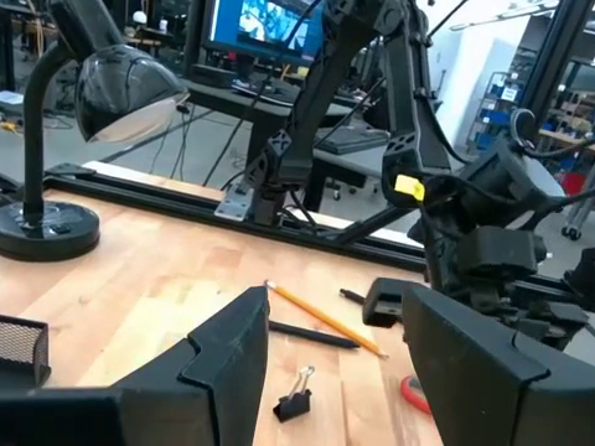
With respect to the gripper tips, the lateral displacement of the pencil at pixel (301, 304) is 0.4 cm left.
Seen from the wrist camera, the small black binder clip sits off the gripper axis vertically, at 22.0 cm down.
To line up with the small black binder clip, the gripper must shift left.
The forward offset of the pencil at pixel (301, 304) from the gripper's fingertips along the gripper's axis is 35.9 cm.
